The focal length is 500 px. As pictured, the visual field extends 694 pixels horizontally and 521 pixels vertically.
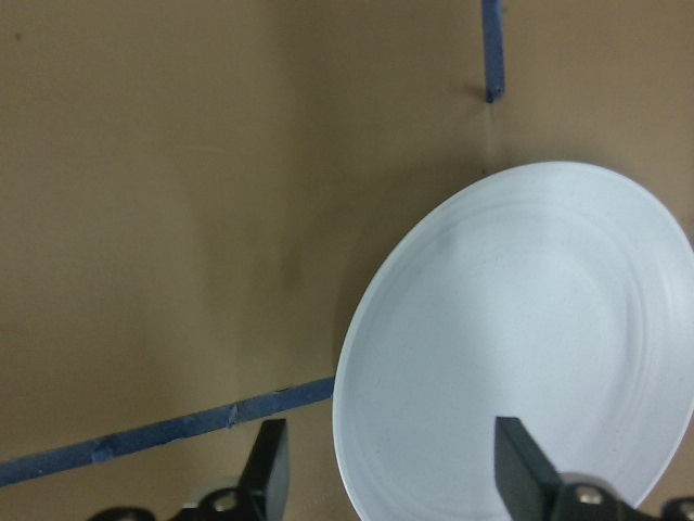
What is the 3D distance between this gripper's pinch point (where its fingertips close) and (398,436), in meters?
0.081

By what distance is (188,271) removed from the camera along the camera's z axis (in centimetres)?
19.7

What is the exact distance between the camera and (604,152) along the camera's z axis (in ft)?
0.814

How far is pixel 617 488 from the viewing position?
0.276 meters

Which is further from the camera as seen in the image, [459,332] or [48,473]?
[459,332]

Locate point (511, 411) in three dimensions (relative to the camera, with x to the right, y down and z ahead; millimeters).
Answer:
(82, 76, 256)

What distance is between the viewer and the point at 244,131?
0.194 meters

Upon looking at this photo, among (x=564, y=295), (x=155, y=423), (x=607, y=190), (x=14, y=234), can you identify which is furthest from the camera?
(x=564, y=295)

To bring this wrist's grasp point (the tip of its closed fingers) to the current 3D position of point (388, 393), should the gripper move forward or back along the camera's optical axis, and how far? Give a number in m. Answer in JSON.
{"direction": "forward", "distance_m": 0.070}

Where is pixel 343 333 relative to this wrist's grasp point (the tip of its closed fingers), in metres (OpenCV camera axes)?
(-0.015, -0.026, 0.062)

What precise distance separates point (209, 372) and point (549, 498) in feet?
0.455

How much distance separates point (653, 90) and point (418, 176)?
5.31 inches

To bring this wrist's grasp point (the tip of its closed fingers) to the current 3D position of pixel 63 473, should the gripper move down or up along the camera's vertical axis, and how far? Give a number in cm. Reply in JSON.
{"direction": "down", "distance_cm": 2.5}

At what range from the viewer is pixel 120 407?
0.198 meters

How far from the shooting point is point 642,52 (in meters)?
0.245

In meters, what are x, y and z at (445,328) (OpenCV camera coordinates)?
(0.045, 0.031, 0.235)

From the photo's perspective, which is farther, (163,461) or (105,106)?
(163,461)

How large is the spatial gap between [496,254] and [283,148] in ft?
0.362

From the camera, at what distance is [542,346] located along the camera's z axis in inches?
10.06

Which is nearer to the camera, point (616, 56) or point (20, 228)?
point (20, 228)

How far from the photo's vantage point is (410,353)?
0.759 feet

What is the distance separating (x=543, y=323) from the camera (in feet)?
0.831

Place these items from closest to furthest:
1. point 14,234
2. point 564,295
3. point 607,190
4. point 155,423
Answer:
point 14,234 < point 155,423 < point 607,190 < point 564,295

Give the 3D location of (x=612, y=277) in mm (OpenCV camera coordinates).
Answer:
(135, 8, 259)

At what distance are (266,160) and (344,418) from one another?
11.1 cm

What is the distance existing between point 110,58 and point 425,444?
0.210m

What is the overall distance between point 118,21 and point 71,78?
1.02 inches
